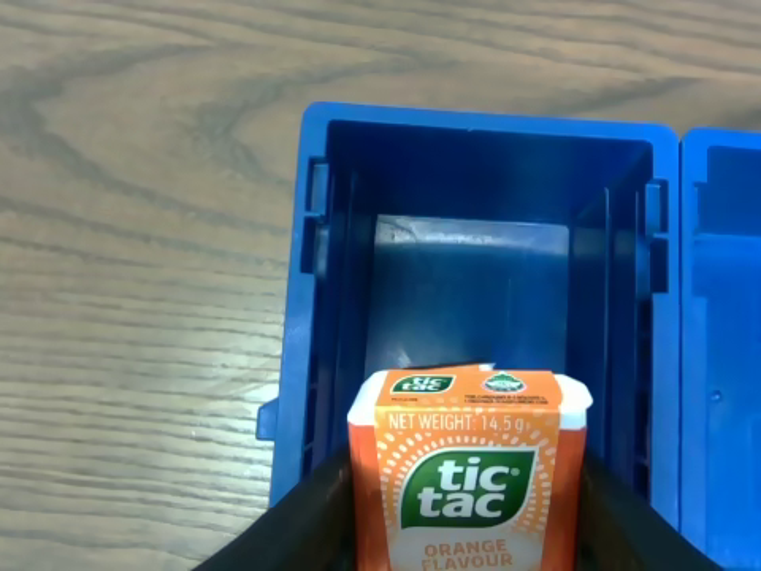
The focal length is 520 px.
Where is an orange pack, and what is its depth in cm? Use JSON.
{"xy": [468, 433], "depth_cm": 7.4}
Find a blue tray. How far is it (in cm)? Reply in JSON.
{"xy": [739, 287], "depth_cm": 20.6}
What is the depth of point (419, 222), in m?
0.204
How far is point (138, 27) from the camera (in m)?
0.218
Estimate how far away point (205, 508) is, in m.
0.195
